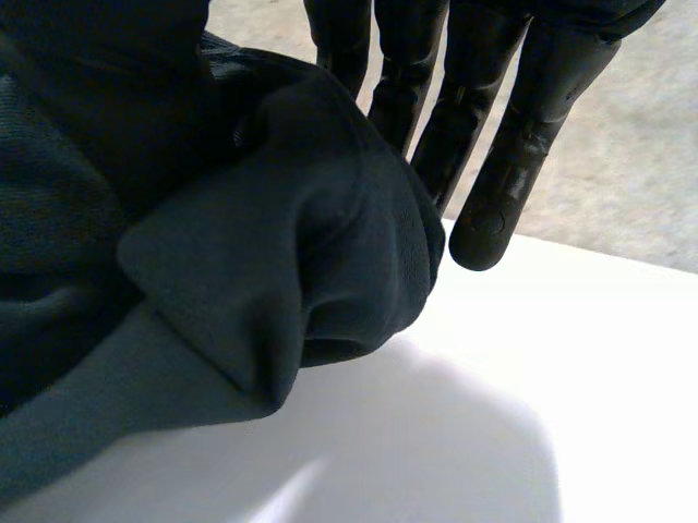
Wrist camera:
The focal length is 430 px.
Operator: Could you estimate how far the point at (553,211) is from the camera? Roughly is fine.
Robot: The camera is 0.54 meters from the point at (553,211).
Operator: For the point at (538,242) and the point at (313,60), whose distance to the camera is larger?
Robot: The point at (313,60) is further away.
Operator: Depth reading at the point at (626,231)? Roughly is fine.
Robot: Approximately 0.51 meters.
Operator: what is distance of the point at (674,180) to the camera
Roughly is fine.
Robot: Estimated at 0.48 meters.
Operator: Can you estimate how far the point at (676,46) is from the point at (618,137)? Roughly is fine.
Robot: It's about 0.10 meters.
